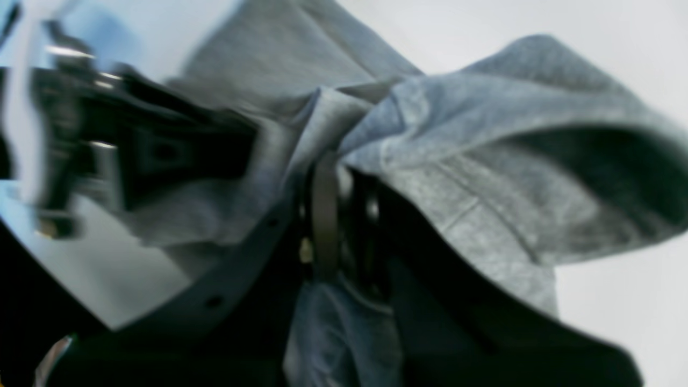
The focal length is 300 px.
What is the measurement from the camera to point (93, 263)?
208 mm

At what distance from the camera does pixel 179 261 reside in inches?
8.07

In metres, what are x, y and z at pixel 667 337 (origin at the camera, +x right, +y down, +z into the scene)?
(0.221, 0.098, 0.196)

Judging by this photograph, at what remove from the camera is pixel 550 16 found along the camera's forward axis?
0.673 feet

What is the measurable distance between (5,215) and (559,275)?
395 millimetres

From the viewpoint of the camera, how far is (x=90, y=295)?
20.8 centimetres

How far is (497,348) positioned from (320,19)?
0.22 meters

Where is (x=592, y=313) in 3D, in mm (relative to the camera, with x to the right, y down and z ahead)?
(167, 80, 197)

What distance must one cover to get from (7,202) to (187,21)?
187mm

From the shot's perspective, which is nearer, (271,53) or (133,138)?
(133,138)

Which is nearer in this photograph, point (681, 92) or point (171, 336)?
point (171, 336)

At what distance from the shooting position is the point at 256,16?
20.8 centimetres

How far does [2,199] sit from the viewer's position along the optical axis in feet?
0.69

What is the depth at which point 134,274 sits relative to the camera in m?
0.21

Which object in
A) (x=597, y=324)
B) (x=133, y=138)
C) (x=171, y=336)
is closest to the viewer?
(x=171, y=336)

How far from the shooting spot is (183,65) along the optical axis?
0.688ft

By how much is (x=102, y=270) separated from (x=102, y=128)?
0.415ft

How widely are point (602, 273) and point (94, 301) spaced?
354 mm

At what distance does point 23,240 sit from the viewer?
21.0 centimetres

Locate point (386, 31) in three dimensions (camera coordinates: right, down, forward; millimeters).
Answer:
(29, -114, 207)

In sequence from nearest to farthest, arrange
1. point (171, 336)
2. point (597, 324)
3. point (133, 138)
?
1. point (171, 336)
2. point (133, 138)
3. point (597, 324)

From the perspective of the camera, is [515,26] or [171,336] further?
[515,26]

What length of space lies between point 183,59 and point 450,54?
0.622 feet
